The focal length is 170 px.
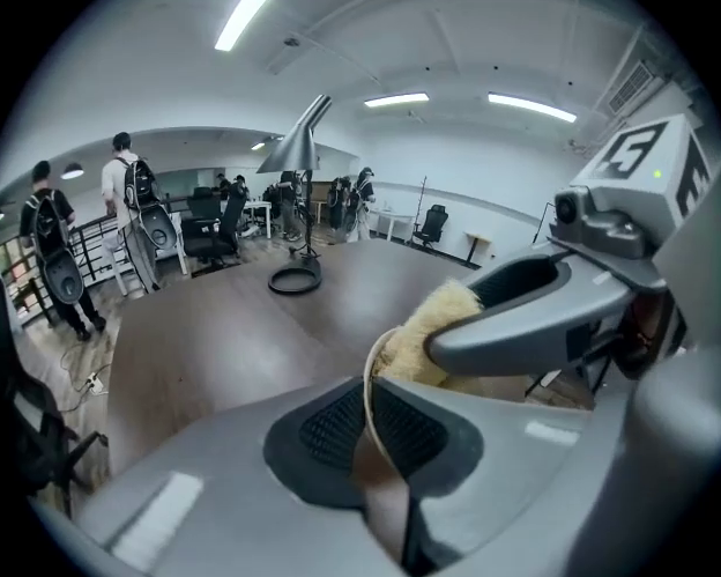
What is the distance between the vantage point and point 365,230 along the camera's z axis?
3667mm

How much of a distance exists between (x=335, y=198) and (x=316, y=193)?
3.493 ft

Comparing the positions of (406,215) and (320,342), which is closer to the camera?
(320,342)

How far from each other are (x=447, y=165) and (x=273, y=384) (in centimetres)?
418.7

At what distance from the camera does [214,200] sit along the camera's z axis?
1.903m

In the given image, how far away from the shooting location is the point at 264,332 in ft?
0.937

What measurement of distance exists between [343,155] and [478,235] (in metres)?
3.711

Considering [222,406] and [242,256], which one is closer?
[222,406]

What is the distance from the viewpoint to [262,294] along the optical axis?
389mm

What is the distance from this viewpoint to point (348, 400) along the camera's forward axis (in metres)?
0.085

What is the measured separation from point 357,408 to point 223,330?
1.010 ft

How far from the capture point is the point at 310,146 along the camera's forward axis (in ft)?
1.110

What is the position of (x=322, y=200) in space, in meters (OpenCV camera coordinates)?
(-1.014, -2.366, 4.366)

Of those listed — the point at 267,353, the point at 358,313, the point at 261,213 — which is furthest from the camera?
the point at 261,213

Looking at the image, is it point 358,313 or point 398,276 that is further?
point 398,276

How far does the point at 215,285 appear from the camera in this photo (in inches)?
15.61

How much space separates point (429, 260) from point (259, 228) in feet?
12.966

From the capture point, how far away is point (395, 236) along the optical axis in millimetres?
4069

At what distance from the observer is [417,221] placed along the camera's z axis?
363.7 centimetres

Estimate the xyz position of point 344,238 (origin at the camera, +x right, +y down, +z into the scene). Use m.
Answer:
(-0.348, -1.106, 3.788)

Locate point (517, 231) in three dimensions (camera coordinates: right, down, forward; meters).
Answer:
(2.929, -1.080, 2.521)

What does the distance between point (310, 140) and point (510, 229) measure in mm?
3782

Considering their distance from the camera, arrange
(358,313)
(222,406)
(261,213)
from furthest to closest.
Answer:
(261,213), (358,313), (222,406)
